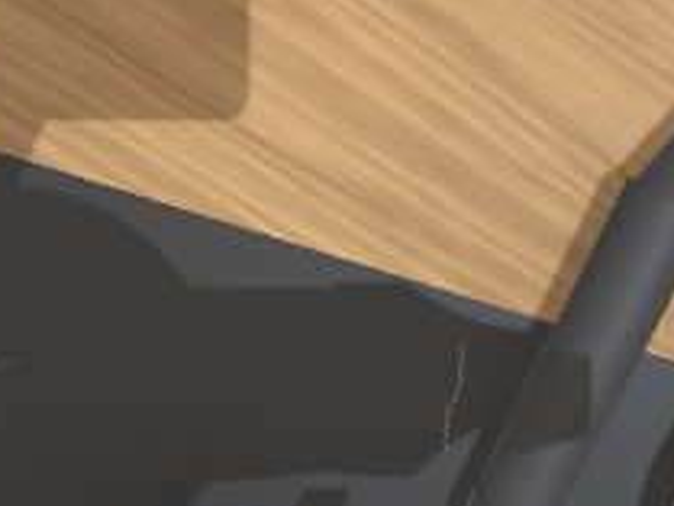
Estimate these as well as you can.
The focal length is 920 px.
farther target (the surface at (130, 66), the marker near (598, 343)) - The surface at (130, 66).
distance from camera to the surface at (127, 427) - 20.3 centimetres.
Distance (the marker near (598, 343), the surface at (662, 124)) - 4.5 centimetres.
